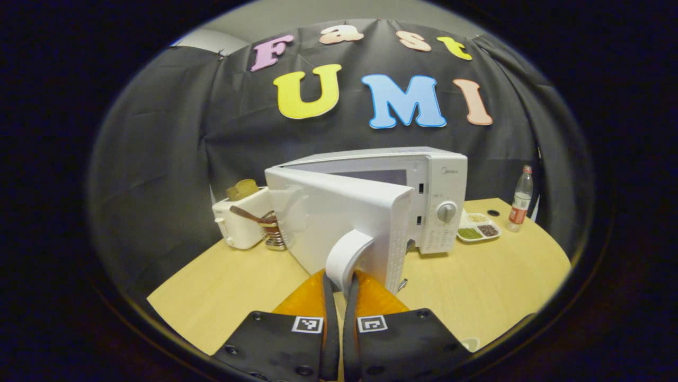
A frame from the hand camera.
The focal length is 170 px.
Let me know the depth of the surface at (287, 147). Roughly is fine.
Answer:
74 cm
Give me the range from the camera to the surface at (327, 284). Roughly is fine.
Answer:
11 cm
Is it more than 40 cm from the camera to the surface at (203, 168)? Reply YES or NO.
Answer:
YES
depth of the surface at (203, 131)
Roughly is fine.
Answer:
71 cm
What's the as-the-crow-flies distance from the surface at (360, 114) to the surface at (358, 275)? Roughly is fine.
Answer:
73 cm
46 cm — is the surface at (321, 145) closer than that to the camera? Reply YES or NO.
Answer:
NO
